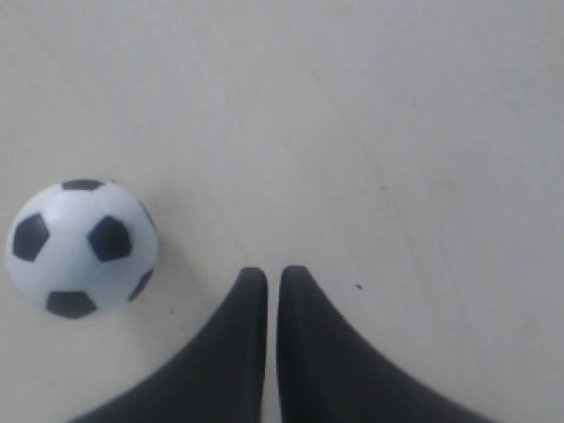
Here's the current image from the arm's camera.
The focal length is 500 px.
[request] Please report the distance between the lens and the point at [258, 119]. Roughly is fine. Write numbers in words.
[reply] five inches
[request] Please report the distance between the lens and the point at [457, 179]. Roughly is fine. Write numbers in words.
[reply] five inches
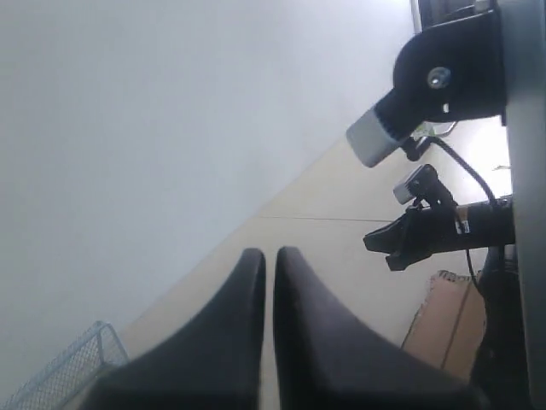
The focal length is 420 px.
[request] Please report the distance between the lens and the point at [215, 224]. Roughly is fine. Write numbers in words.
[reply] forty-three inches
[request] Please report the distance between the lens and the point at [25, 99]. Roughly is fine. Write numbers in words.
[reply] twenty-eight inches
